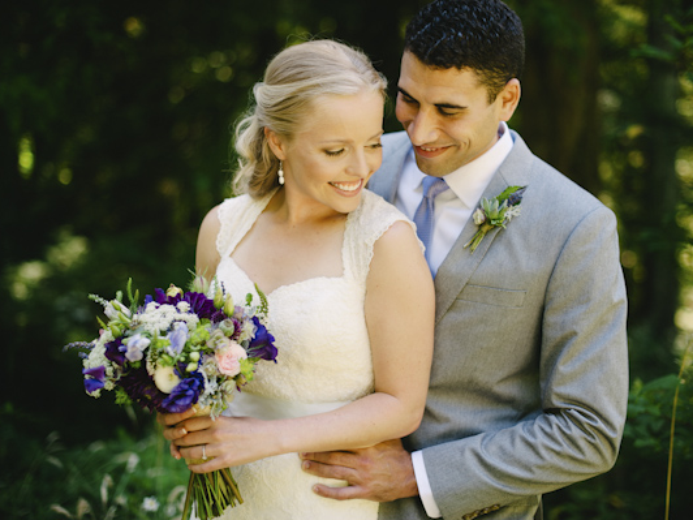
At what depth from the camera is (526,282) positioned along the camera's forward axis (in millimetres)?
2211

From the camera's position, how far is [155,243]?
6.34 meters

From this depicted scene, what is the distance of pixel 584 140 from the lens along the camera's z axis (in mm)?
4681

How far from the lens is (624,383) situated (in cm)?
217

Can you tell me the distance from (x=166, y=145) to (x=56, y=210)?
100 cm

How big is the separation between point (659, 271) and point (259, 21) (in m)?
5.49

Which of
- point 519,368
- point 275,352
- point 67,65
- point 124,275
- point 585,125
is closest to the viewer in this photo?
point 275,352

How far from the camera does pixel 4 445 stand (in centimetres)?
380

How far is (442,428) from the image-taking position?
2.36 meters

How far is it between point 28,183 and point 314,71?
3.46 metres

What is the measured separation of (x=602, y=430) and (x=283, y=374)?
110cm

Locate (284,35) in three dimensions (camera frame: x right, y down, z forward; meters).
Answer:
(-0.49, -1.79, 5.18)

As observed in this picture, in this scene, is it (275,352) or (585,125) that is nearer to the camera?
(275,352)

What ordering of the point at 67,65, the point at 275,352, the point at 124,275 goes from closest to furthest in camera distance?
the point at 275,352, the point at 67,65, the point at 124,275

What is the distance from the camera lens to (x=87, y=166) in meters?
5.48

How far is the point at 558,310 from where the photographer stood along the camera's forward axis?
2.18 m

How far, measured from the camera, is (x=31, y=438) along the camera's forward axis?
4.18 metres

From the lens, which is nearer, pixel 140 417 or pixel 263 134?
pixel 263 134

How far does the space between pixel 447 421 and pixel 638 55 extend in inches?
75.3

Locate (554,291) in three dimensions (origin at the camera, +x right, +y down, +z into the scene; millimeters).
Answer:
(706, 106, 2184)

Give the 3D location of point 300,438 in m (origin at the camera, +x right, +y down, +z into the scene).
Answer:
(-0.15, 0.57, 2.08)

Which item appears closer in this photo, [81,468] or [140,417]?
[81,468]

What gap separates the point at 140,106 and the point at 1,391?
240 centimetres
